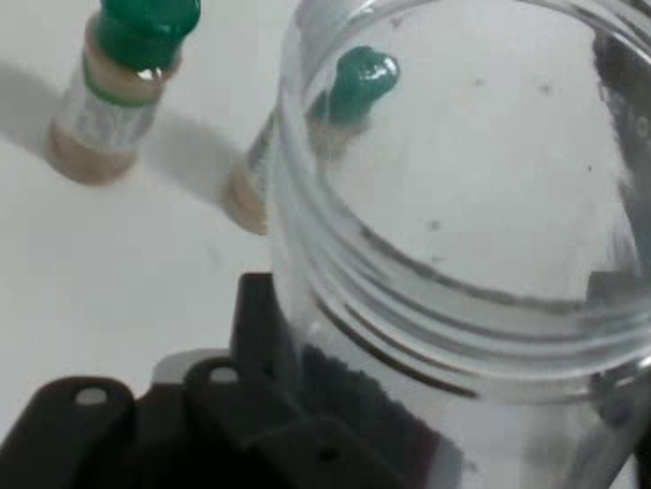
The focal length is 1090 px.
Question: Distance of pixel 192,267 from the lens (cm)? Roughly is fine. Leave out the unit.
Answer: 46

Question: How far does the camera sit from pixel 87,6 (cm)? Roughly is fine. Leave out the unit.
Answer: 51

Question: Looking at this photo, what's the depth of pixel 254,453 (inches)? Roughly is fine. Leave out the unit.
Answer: 5

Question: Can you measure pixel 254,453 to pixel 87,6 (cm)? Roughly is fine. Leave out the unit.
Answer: 43

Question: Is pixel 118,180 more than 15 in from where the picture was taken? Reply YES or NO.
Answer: YES.

